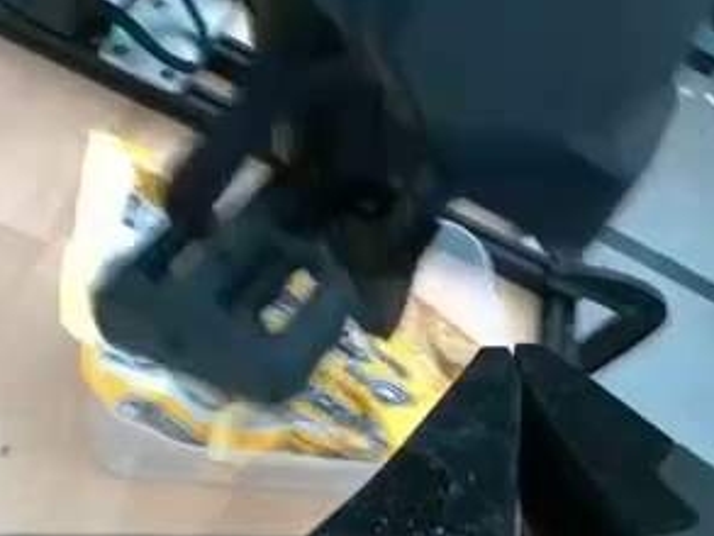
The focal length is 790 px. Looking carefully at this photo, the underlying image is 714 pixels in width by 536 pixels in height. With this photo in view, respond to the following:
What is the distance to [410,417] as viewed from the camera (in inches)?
13.85

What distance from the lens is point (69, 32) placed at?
47.8cm

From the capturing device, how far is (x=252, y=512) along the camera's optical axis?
1.295 feet

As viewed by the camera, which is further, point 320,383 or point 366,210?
point 320,383

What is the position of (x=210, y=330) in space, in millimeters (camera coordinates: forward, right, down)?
(172, -31, 13)

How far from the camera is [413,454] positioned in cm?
7.2

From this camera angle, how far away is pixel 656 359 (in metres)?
1.812

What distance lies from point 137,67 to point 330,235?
12.98 inches

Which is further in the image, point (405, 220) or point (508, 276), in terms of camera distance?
point (508, 276)

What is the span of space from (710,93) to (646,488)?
2903 millimetres

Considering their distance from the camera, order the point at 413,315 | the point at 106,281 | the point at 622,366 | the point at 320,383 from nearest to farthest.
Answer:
the point at 106,281 → the point at 320,383 → the point at 413,315 → the point at 622,366

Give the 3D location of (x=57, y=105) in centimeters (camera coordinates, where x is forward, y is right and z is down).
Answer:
(47.6, -17.5, -9.6)

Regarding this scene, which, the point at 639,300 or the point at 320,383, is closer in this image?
the point at 320,383

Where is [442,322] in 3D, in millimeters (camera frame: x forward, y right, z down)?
(394, 43, 27)

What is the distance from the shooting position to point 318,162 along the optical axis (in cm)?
20.7

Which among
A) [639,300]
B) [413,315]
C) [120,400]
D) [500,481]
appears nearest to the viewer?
[500,481]

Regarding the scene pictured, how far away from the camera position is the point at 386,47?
0.335 ft

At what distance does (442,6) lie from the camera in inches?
3.90

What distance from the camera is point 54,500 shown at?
36.4 cm

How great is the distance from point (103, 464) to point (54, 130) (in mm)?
199

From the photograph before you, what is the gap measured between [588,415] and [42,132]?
44.2 centimetres

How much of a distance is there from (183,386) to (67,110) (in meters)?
0.229
